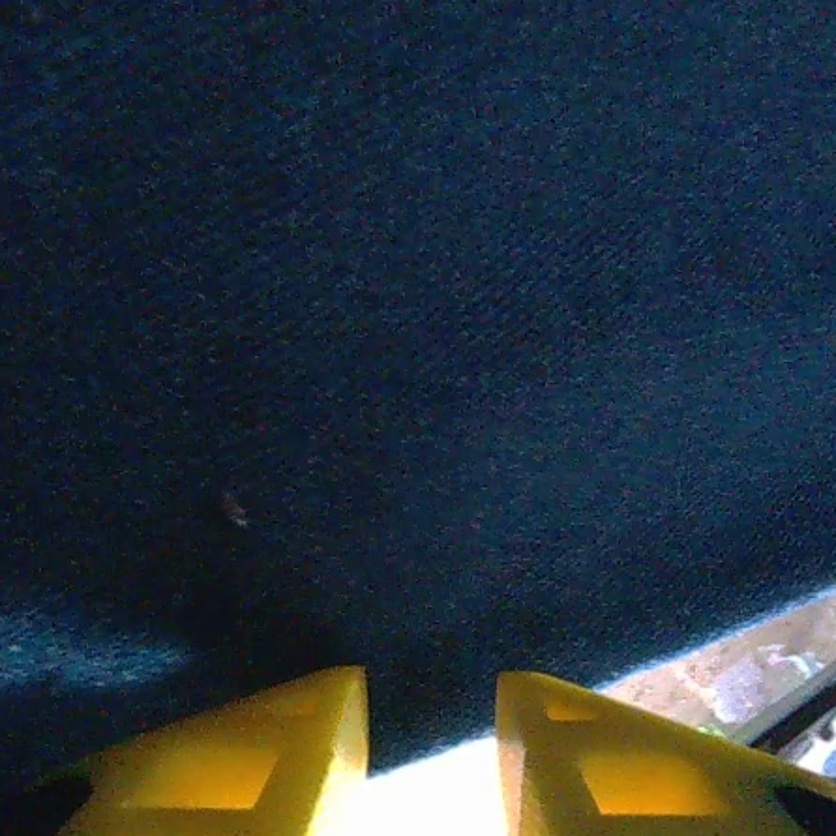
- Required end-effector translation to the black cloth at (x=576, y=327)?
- 0.8in right, 1.7in up and 1.0in forward.
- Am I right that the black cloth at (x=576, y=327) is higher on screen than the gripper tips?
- Yes.
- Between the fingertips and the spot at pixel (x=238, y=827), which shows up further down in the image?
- The spot at pixel (x=238, y=827).
